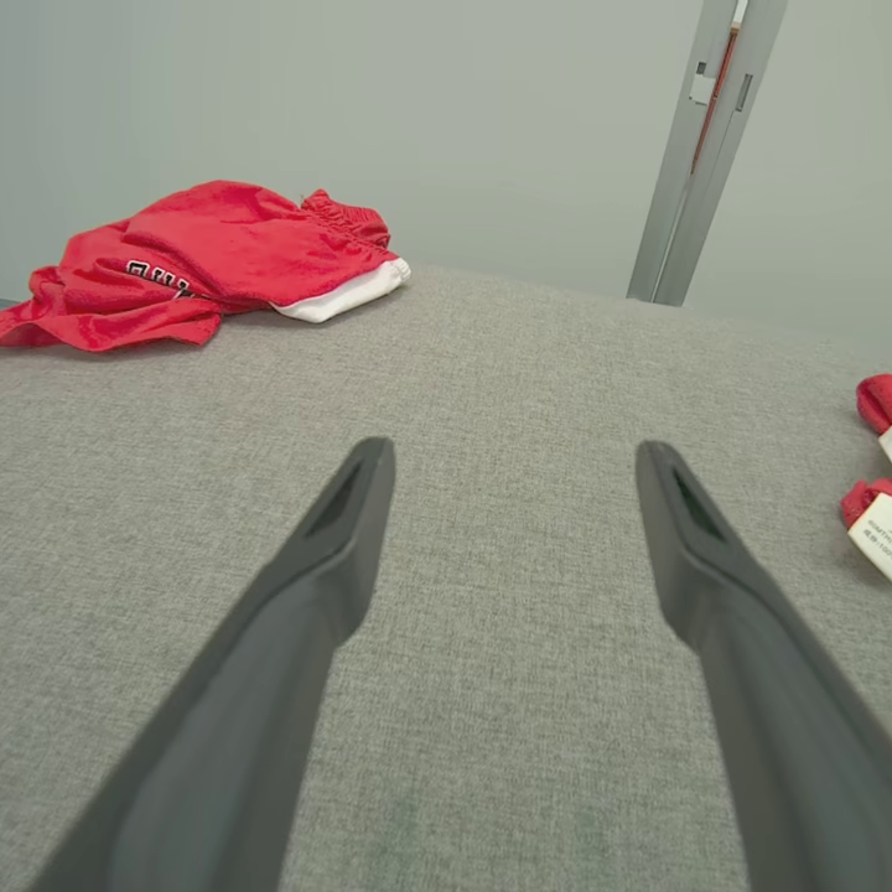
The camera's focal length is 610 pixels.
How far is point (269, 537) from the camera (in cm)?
21.5
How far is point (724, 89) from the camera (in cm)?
61.6
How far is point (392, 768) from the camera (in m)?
0.163
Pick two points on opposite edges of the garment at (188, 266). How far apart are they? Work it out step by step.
True size ≈ 23.4 cm
Edges: (31, 296), (385, 229)
Size in pixels = √((385 − 31)² + (296 − 229)²) = 360 px
